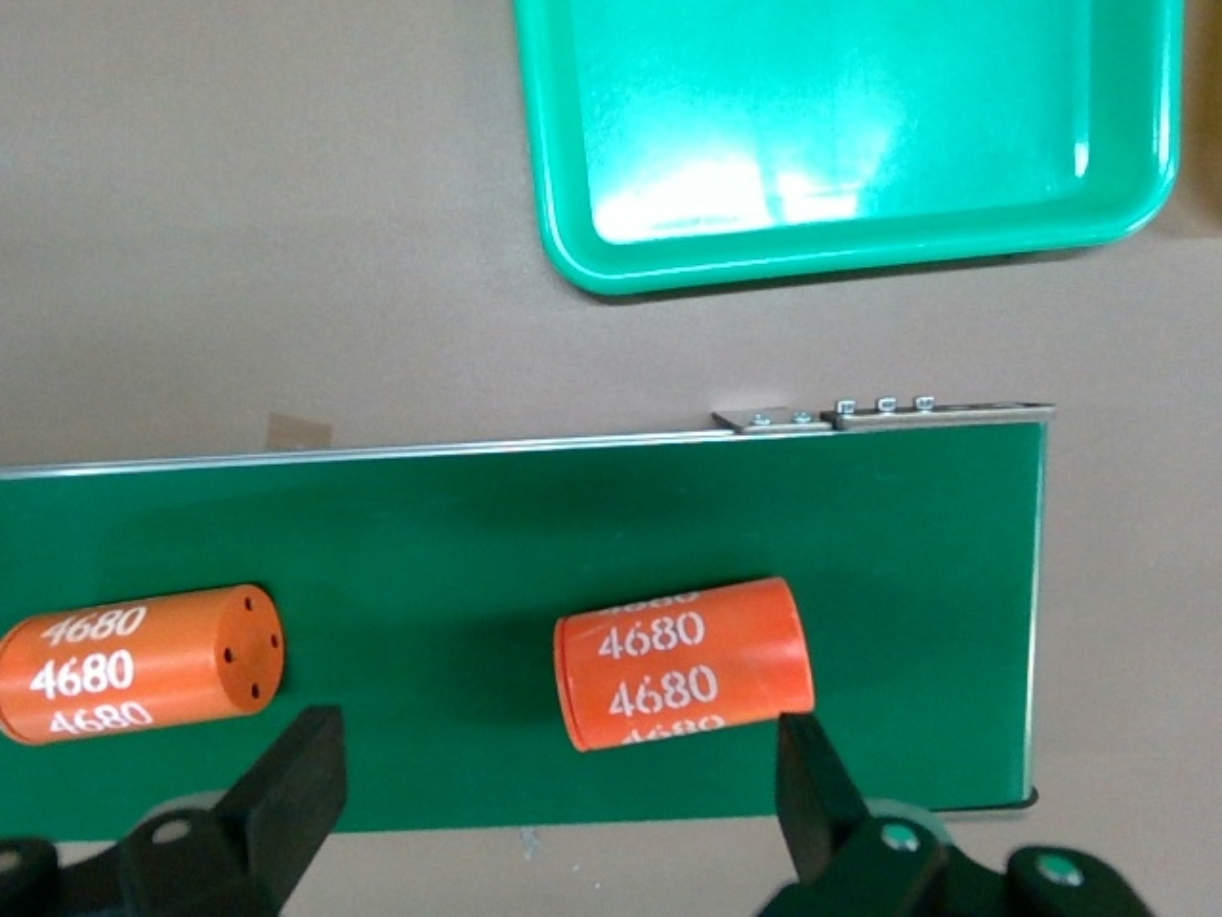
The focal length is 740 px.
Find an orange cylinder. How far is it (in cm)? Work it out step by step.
Position in the image: (684, 663)
Endpoints: (559, 686), (807, 642)
Size in pixels = sqrt((807 - 559)^2 + (686 - 642)^2) = 252 px
Physical size: about 8.1 cm
Distance from the camera = focal length * physical size / size in pixels = 740 * 8.1 / 252 = 23.8 cm
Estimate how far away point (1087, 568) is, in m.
0.339
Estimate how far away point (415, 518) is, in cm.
26.7
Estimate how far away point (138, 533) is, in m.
0.269
